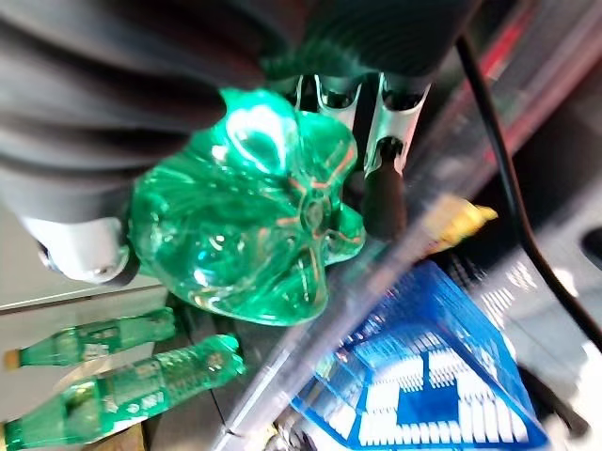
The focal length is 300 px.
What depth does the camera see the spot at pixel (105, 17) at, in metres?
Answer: 0.037 m
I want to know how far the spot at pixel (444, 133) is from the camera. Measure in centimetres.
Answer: 22.5 cm
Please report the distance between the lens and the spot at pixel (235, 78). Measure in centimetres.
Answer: 5.6 cm
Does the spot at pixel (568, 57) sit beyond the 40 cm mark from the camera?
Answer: nope
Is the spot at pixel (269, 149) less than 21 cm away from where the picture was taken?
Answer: yep
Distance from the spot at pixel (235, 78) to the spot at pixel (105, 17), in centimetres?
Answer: 2.3 cm
